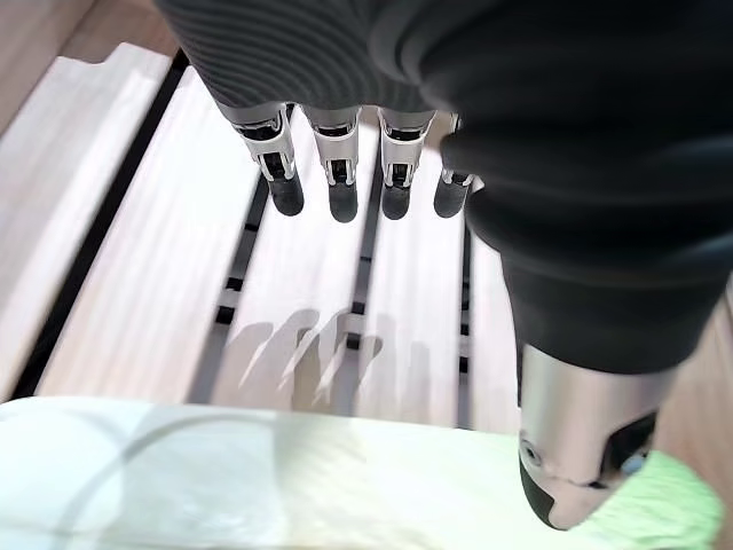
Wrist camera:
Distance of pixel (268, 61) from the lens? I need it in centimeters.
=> 7.3 centimeters, roughly.
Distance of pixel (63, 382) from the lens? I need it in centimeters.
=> 17.9 centimeters, roughly.
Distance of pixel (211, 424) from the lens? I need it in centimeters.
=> 18.6 centimeters, roughly.
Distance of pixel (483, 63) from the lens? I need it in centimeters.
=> 5.0 centimeters, roughly.
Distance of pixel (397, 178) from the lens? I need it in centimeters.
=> 16.5 centimeters, roughly.
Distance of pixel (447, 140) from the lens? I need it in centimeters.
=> 6.7 centimeters, roughly.
